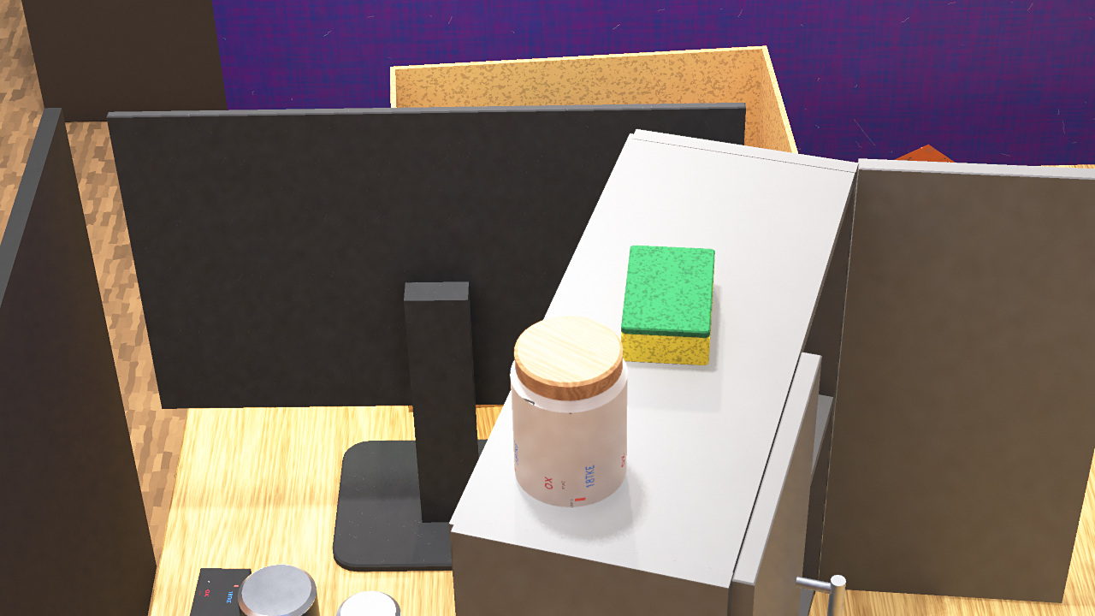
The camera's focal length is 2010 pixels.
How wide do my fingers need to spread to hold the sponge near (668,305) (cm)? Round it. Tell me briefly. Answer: The sponge near (668,305): about 6 cm.
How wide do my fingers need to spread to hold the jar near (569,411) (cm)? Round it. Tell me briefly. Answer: The jar near (569,411): about 7 cm.
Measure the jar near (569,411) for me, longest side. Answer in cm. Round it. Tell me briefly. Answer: close to 12 cm
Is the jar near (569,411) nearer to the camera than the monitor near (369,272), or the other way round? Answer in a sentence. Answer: The jar is nearer.
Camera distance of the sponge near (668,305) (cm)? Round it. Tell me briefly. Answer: 136 cm.
